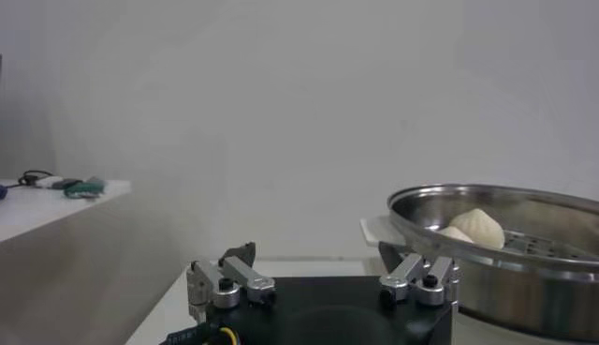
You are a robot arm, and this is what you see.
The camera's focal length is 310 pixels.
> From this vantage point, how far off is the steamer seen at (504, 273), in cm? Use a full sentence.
The estimated depth of the steamer seen at (504, 273) from the camera is 26.7 cm.
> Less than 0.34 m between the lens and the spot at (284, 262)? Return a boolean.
false
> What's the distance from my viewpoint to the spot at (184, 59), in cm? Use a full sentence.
The distance between the lens and the spot at (184, 59) is 64.7 cm.
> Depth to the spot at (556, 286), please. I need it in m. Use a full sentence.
The spot at (556, 286) lies at roughly 0.252 m from the camera.
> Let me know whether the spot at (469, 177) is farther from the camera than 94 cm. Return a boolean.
false
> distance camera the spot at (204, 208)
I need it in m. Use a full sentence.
The estimated depth of the spot at (204, 208) from the camera is 0.718 m.
